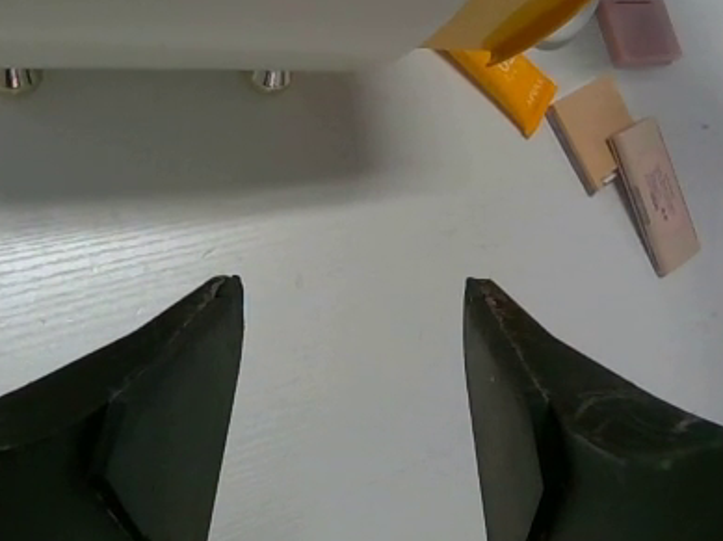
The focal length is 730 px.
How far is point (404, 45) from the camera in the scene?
279 mm

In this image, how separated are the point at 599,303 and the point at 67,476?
44.9 cm

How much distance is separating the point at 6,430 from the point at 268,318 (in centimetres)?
29.7

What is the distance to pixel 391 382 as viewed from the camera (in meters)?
0.395

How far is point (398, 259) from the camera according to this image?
1.351 ft

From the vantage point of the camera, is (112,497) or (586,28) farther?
(586,28)

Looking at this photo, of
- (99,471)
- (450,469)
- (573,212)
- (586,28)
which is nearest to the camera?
(99,471)

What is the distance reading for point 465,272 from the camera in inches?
17.01

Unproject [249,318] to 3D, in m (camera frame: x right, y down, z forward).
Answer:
(-0.055, 0.023, 0.365)

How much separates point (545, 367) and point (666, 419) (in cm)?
2.0

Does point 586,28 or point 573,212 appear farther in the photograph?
point 586,28

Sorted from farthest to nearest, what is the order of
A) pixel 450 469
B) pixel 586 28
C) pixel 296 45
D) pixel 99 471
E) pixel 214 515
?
pixel 586 28, pixel 450 469, pixel 214 515, pixel 296 45, pixel 99 471

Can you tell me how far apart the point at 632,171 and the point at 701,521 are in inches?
19.00

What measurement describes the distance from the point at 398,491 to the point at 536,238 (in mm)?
180

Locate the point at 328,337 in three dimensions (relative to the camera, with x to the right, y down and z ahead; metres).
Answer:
(-0.017, 0.034, 0.383)

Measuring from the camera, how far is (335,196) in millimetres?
400

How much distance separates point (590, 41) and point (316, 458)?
0.360 metres

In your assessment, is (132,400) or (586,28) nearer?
(132,400)

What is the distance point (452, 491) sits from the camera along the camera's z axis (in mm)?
401

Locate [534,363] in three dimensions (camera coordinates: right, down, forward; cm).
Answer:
(2.3, 1.2, 9.6)

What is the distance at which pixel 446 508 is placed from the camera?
39.8 cm

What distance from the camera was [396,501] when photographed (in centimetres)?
38.5

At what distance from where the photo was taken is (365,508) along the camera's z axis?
0.375m
